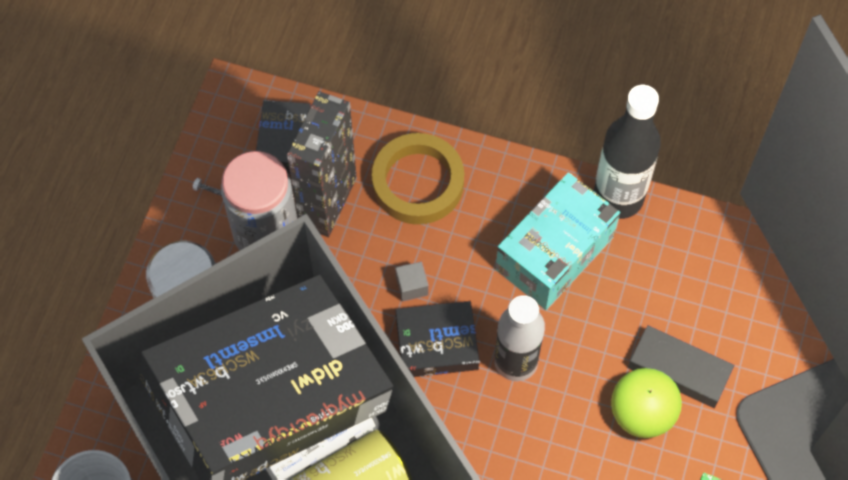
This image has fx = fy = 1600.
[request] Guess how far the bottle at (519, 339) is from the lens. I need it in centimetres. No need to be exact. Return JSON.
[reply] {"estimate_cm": 165}
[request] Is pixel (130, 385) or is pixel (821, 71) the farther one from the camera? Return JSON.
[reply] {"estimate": "pixel (130, 385)"}
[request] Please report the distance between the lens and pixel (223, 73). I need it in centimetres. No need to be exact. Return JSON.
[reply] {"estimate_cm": 192}
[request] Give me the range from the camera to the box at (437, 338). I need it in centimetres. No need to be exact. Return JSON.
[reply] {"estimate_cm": 175}
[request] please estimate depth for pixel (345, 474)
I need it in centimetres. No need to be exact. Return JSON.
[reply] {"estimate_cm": 158}
